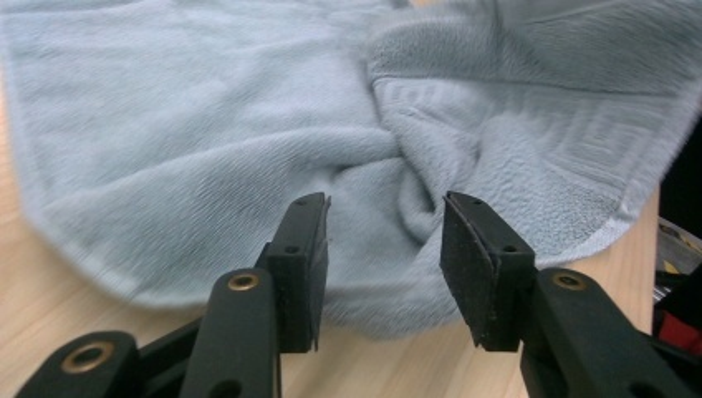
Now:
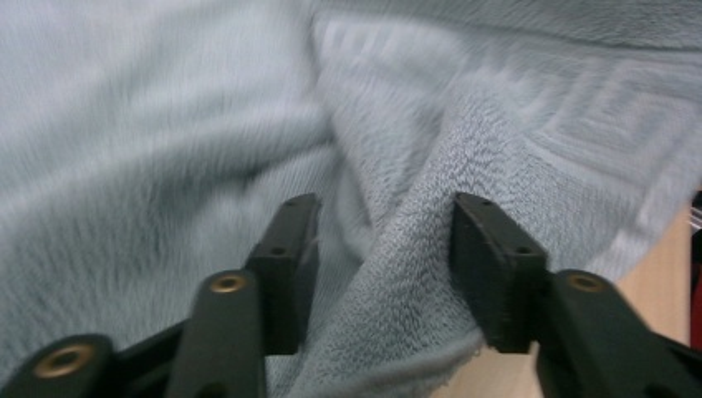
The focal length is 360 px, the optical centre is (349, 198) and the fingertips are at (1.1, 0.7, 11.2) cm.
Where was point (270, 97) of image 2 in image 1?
[345, 120]
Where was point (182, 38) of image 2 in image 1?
[280, 72]
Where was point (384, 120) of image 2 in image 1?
[437, 146]
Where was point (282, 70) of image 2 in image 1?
[352, 104]
